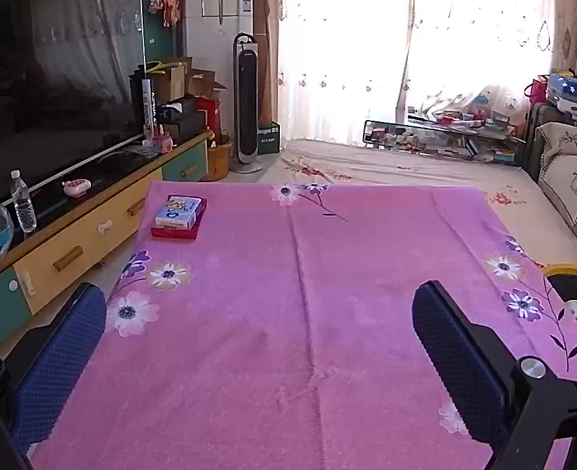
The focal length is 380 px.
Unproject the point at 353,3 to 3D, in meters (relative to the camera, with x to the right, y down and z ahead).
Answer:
(0.541, -1.753, 2.498)

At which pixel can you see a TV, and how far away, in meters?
(12, 92), 1.142 meters

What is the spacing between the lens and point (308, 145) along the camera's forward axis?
269.1 cm

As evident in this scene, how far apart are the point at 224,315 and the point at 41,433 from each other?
0.353 m

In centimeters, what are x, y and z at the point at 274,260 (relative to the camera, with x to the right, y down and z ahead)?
(-1.9, 3.5, 50.9)

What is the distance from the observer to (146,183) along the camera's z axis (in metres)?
1.699

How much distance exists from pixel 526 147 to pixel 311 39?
6.147 feet

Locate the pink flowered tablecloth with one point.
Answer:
(289, 332)

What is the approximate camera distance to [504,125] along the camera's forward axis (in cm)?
247.3

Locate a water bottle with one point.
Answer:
[23, 201]

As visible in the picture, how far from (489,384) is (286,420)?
0.876ft

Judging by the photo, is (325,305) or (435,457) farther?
(325,305)

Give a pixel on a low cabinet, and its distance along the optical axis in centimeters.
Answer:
(61,259), 125.7 centimeters

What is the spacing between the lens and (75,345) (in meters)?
0.089

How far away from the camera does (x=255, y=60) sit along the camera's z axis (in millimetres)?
2339

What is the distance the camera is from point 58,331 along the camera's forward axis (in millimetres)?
82

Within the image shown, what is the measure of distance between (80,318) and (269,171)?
2119mm

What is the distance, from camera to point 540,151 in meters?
2.121

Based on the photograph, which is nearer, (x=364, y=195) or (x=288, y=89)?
(x=364, y=195)

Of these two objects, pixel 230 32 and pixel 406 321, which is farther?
pixel 230 32

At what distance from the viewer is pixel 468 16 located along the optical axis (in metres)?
2.320
